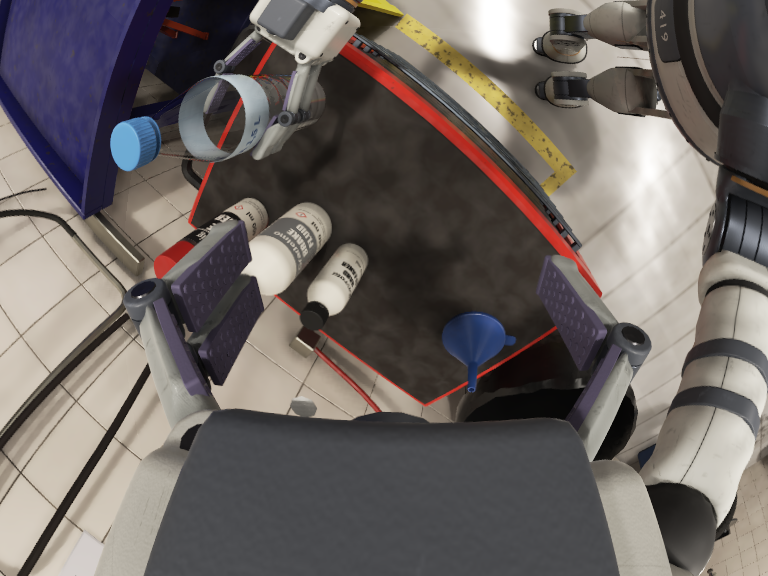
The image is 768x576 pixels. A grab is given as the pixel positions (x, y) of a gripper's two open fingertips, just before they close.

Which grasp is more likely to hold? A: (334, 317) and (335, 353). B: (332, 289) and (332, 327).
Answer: B

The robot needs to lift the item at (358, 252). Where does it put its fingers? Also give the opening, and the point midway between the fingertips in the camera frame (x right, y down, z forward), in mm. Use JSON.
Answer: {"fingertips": [[305, 291], [339, 314]], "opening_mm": 55, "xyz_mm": [-80, 20, 429]}

